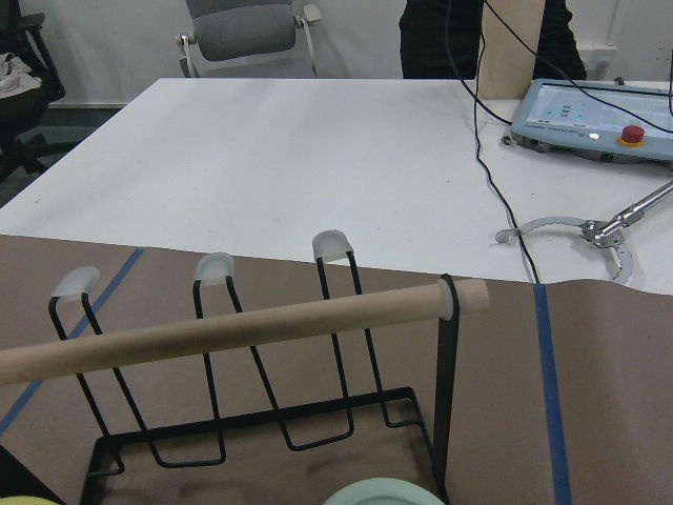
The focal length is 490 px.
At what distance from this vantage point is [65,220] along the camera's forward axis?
0.77m

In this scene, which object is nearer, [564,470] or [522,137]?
[564,470]

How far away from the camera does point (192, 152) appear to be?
0.90 meters

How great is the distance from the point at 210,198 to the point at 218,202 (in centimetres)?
2.1

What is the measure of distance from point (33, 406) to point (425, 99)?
2.763 feet

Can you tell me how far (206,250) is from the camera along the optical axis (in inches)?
26.61

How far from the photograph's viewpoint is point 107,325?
1.453ft

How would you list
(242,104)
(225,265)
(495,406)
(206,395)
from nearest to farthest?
(225,265) → (495,406) → (206,395) → (242,104)

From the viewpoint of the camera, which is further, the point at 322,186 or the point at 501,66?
the point at 501,66

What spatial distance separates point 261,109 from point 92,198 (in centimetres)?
38.0

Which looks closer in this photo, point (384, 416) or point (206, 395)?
point (384, 416)

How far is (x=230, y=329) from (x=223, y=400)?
202 millimetres

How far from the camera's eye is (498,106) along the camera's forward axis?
0.92 m

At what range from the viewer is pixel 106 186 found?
0.83m

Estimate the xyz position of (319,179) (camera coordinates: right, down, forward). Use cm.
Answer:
(-2.9, -12.3, 79.2)

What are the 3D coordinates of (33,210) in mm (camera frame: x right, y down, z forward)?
(-494, -72, 793)

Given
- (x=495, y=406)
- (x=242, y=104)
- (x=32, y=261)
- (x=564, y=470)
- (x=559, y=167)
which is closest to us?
(x=564, y=470)

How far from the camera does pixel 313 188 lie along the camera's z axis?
773mm

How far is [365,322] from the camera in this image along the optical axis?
0.20 metres

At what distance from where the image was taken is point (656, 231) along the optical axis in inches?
24.60

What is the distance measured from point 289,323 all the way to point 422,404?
7.85 inches

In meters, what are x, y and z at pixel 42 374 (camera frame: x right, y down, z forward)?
(-0.115, 0.046, 0.190)

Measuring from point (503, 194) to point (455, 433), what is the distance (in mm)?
461
